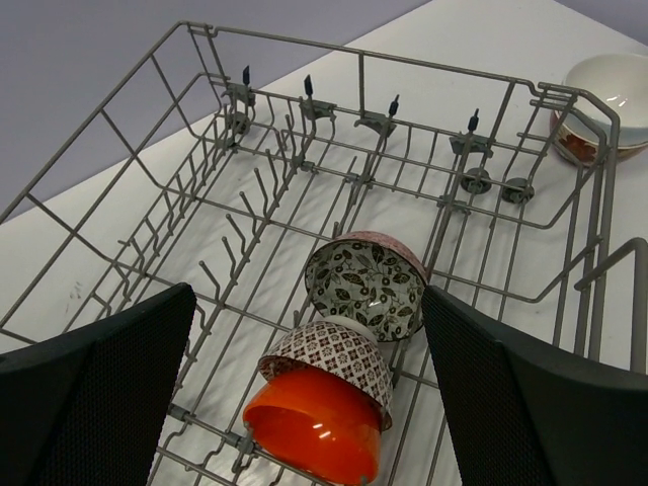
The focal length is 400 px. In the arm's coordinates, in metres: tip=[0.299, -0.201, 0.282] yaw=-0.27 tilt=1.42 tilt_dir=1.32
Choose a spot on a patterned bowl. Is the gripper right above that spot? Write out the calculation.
Patterned bowl: at (325, 344)
Going straight down, the gripper lands at: (337, 383)
Gap right in the picture ≈ -0.010 m
Gap up in the picture ≈ 0.027 m
Picture right, in the arm's axes = (cos(yaw), sin(yaw)) = (cos(-0.27), sin(-0.27)) = (0.964, -0.267)
Picture up, in the arm's axes = (-sin(yaw), cos(yaw)) = (0.267, 0.964)
Move = gap right × picture right + gap up × picture up = -0.010 × (0.964, -0.267) + 0.027 × (0.267, 0.964) = (-0.002, 0.029) m
New position = tip + move = (0.299, -0.201) + (-0.002, 0.029) = (0.297, -0.172) m
Distance to move = √((-0.002)² + 0.029²) = 0.029 m
Lined up (within 0.02 m)? 0.029 ≥ 0.02, so no
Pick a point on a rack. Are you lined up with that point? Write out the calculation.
Rack: at (279, 172)
Going straight down, the gripper lands at: (337, 383)
Gap right in the picture ≈ -0.080 m
Gap up in the picture ≈ 0.283 m
Picture right, in the arm's axes = (cos(yaw), sin(yaw)) = (cos(-0.27), sin(-0.27)) = (0.964, -0.267)
Picture up, in the arm's axes = (-sin(yaw), cos(yaw)) = (0.267, 0.964)
Move = gap right × picture right + gap up × picture up = -0.080 × (0.964, -0.267) + 0.283 × (0.267, 0.964) = (-0.002, 0.294) m
New position = tip + move = (0.299, -0.201) + (-0.002, 0.294) = (0.297, 0.093) m
Distance to move = √((-0.002)² + 0.294²) = 0.294 m
Lined up (within 0.02 m)? 0.294 ≥ 0.02, so no
